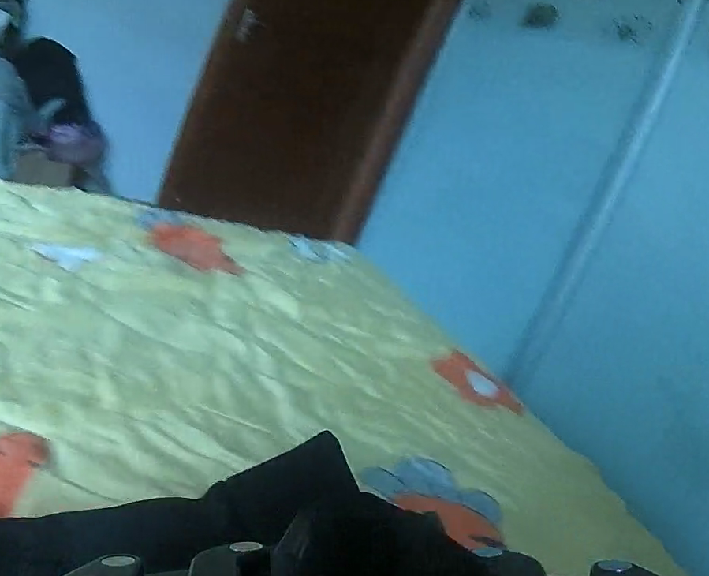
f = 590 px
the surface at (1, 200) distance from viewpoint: 53 centimetres.
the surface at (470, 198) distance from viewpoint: 123 centimetres.
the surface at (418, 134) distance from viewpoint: 146 centimetres.
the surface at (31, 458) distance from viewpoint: 25 centimetres.
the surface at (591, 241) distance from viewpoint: 91 centimetres.
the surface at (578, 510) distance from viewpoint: 39 centimetres.
